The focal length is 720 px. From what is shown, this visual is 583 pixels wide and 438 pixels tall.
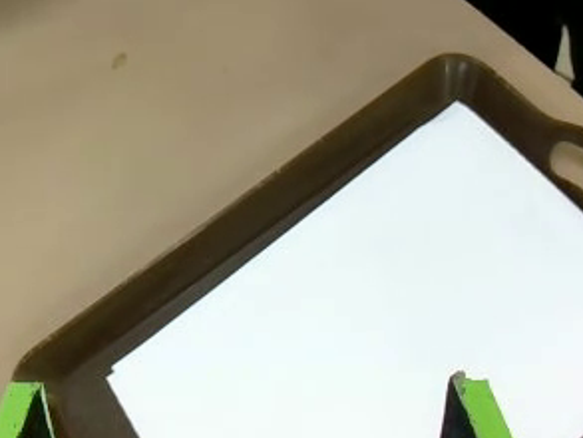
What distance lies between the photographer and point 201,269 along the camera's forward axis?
46.7cm

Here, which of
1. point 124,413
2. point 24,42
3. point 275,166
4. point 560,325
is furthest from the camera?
point 24,42

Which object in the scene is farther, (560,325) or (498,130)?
(498,130)

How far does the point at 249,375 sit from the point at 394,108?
0.650 ft

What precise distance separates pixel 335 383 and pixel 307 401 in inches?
0.77

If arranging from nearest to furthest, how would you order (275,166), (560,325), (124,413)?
(560,325)
(124,413)
(275,166)

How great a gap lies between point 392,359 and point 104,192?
9.80 inches

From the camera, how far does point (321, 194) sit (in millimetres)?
475

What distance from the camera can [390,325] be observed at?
1.410ft

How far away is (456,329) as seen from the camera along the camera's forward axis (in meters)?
0.419

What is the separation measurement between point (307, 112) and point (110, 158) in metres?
0.155

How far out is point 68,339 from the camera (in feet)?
1.490

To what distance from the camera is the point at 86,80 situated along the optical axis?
22.73 inches

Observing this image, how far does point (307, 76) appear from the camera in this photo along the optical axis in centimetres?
52.8

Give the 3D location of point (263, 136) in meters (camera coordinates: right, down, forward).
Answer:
(-0.020, -0.059, 0.514)

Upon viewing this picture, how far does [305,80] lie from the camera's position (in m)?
0.527

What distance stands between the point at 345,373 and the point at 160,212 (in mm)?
179

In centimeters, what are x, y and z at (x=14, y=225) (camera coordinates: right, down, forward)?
(-21.5, 0.7, 53.1)

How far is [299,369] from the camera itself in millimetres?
430

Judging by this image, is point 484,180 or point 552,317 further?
point 484,180

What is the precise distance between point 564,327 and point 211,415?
21.8 centimetres

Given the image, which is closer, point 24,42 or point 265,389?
point 265,389

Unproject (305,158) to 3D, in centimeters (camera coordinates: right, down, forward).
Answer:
(0.9, -3.9, 46.8)
